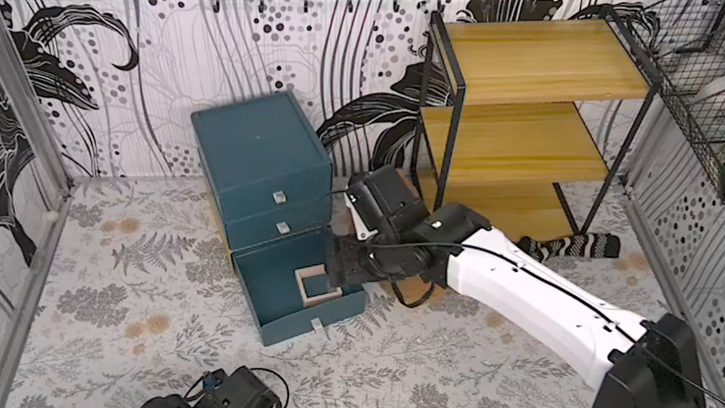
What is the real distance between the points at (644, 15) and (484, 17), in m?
0.265
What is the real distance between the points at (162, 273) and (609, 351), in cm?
79.3
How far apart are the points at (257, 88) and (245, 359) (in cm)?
49.5
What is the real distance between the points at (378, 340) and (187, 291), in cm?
34.7
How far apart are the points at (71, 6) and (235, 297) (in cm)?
55.3
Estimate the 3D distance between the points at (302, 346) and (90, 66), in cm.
61.9
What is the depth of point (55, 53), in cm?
104.9
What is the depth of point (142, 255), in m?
1.118
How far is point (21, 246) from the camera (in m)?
1.126
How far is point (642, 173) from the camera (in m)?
1.232
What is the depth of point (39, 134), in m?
1.158
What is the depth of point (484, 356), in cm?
98.0
